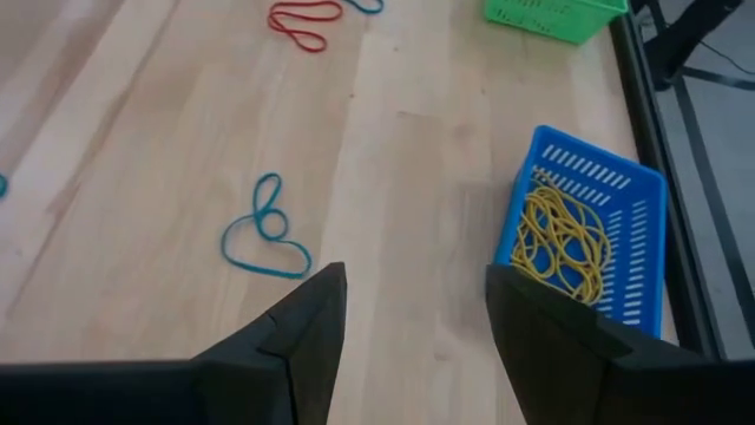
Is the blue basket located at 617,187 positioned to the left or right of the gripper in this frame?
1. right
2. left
1

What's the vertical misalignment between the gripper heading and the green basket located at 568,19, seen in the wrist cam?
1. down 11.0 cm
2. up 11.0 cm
2

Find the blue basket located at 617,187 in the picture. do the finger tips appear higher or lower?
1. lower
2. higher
1

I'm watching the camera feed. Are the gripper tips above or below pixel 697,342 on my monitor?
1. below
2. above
2

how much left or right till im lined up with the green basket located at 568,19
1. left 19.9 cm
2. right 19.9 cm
2

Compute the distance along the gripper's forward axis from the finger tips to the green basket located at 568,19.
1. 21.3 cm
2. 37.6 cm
2

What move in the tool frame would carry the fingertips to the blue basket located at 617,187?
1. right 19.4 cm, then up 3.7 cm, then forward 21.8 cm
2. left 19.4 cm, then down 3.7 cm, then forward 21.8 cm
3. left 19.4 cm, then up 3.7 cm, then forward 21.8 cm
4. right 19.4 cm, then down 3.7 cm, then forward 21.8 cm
4

